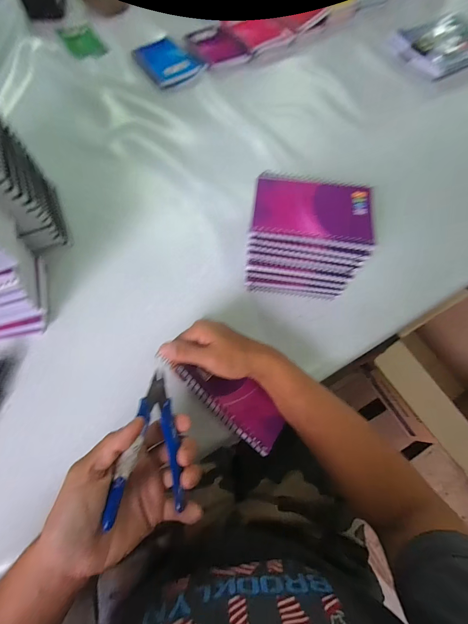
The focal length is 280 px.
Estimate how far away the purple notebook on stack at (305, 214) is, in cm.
30.4
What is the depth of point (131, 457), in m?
0.243
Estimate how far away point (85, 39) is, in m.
0.583
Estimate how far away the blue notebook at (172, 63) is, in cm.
56.7
